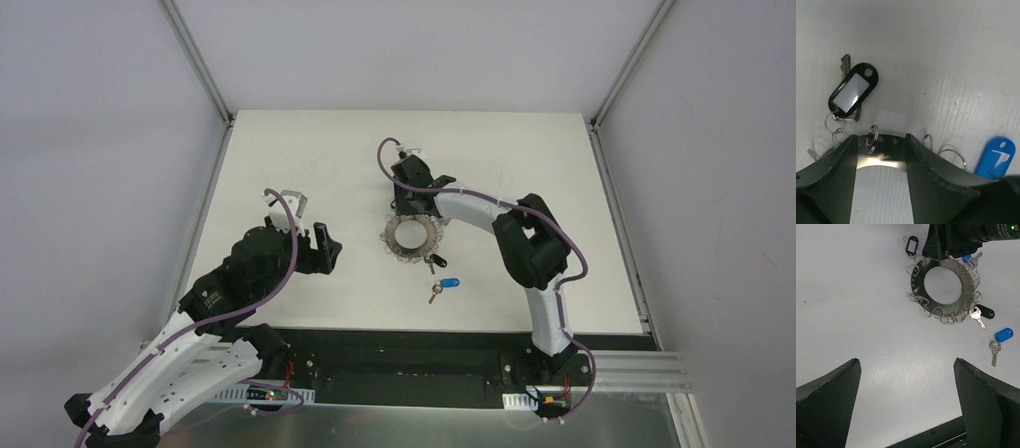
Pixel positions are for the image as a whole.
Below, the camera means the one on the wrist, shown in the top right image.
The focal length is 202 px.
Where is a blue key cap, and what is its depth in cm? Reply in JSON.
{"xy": [996, 156], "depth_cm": 16.0}
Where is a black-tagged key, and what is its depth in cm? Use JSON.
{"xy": [852, 92], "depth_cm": 16.3}
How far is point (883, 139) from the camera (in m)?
0.17
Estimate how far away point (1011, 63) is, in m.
0.15
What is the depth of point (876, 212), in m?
0.19
